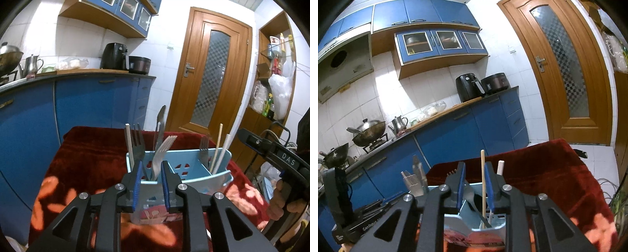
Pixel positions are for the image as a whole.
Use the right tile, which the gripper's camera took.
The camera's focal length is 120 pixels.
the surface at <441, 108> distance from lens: 102.1 cm
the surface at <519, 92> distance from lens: 135.7 cm
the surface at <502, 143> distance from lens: 113.2 cm
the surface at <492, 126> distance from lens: 105.4 cm
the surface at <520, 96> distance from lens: 136.1 cm
